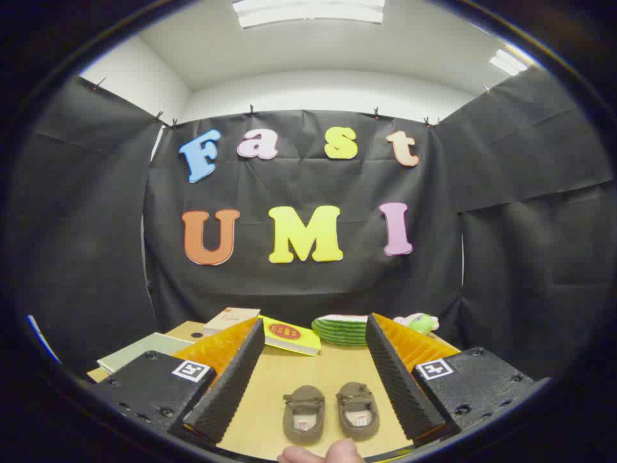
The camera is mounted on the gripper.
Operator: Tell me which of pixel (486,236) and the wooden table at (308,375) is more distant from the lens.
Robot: pixel (486,236)
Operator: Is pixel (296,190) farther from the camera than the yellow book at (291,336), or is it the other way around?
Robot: pixel (296,190)
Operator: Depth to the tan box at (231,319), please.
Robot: about 0.727 m
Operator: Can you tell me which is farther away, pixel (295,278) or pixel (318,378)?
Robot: pixel (295,278)
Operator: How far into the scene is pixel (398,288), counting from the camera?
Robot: about 1.011 m
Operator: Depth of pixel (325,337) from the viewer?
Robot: about 0.707 m
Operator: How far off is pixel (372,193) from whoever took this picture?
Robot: about 1.069 m
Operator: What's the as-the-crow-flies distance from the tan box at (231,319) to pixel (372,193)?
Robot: about 0.965 m
